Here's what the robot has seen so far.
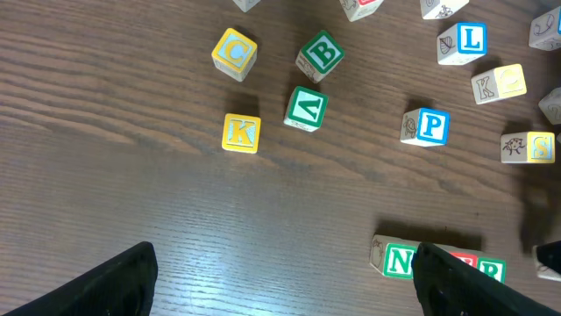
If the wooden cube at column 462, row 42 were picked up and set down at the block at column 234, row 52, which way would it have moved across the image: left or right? left
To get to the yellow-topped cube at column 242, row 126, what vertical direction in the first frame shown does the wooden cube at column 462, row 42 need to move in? down
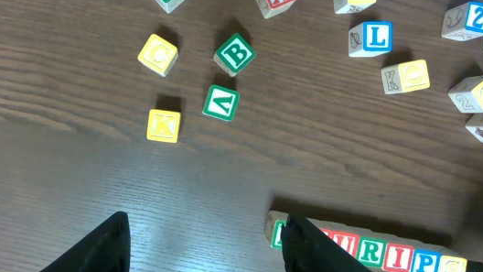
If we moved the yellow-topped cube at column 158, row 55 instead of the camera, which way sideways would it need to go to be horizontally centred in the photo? right
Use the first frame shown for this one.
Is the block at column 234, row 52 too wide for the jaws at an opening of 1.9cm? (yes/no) yes
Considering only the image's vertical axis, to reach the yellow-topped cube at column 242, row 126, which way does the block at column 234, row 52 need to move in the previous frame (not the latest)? down
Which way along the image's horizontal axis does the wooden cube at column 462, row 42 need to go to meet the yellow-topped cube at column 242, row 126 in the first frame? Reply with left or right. left
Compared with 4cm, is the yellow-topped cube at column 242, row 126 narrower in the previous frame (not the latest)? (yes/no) yes
